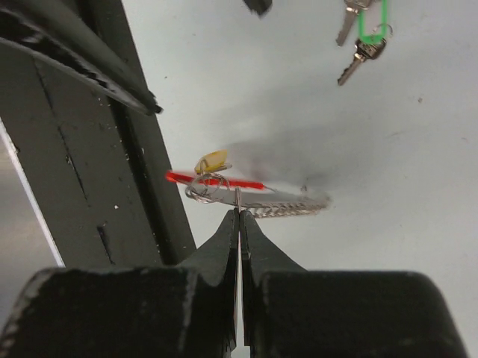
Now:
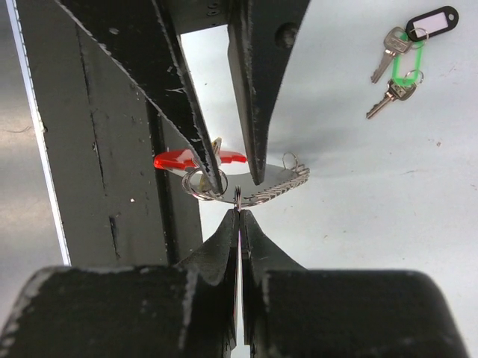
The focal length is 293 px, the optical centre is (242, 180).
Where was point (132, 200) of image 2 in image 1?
[116, 207]
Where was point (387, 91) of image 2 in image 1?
[355, 52]
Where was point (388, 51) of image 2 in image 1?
[349, 9]
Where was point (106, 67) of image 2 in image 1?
[63, 77]
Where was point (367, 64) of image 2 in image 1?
[329, 27]
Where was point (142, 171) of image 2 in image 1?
[120, 177]
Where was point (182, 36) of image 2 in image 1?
[133, 31]
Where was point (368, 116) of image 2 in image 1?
[340, 83]
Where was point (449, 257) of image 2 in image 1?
[449, 217]
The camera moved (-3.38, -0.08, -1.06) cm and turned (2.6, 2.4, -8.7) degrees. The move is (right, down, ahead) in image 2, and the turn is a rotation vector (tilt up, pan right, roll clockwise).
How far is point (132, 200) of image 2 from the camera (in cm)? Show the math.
In image 1: (116, 207)
Lens distortion: small
Without the rotation = (116, 207) rotated by (-2.6, -2.4, 8.7) degrees = (97, 200)
Parallax in x = 97 − 132 = -35 px
Pixels from centre = 97 − 242 = -145 px
Depth = (focal length × move right − pixels from centre × move ahead) / parallax = (293 × (-3.38) − (-145) × (-1.06)) / (-35) = (-990.34 − 153.7) / (-35) = -1144.04 / (-35) = 32.7 cm
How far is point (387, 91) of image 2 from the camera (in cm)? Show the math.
In image 1: (355, 52)
Lens distortion: small
Without the rotation = (355, 52) rotated by (-2.6, -2.4, 8.7) degrees = (356, 86)
Parallax in x = 356 − 387 = -31 px
Pixels from centre = 356 − 242 = 114 px
Depth = (focal length × move right − pixels from centre × move ahead) / parallax = (293 × (-3.38) − 114 × (-1.06)) / (-31) = (-990.34 − (-120.84)) / (-31) = -869.5 / (-31) = 28.0 cm
